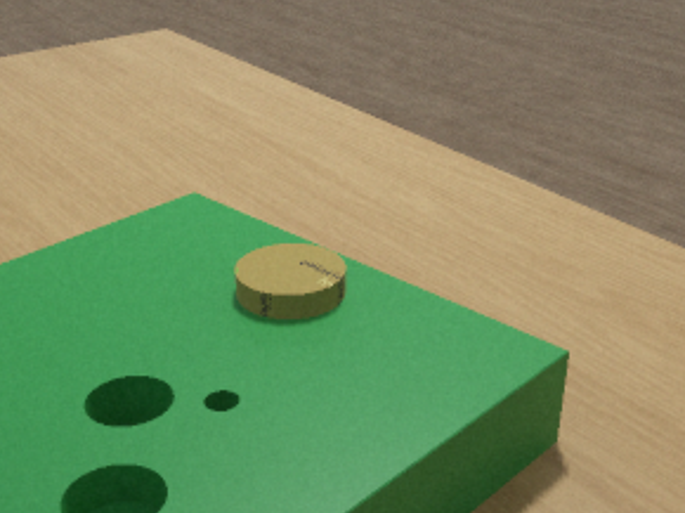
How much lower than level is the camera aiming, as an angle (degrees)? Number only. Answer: 27
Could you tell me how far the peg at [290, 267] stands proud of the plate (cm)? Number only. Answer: 0.9
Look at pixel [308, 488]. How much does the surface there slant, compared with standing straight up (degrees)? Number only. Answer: 90
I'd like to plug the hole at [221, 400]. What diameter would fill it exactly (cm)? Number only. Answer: 1.1
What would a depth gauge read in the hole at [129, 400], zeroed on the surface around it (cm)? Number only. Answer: 1.7
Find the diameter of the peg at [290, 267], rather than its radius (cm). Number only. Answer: 3.9
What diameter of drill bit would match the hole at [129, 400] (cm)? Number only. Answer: 2.6
